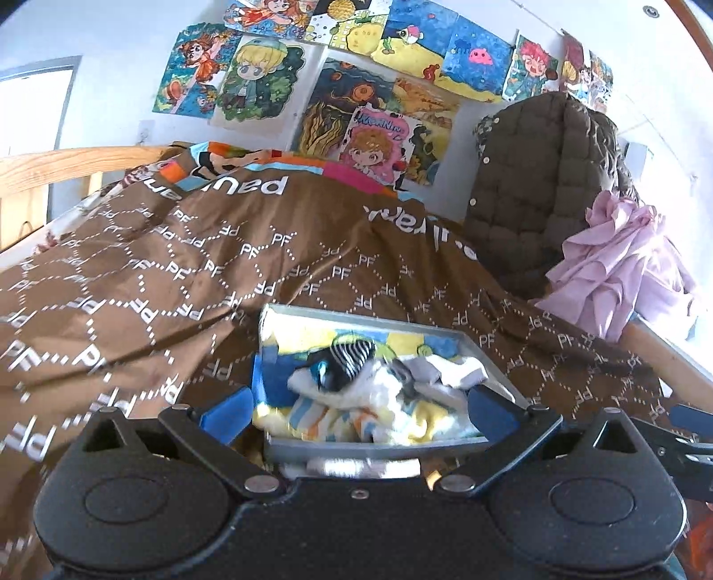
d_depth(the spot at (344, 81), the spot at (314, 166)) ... 21 centimetres.
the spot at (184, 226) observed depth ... 50 centimetres.
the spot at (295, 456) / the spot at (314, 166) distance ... 67 centimetres.
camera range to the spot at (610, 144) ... 65 centimetres.
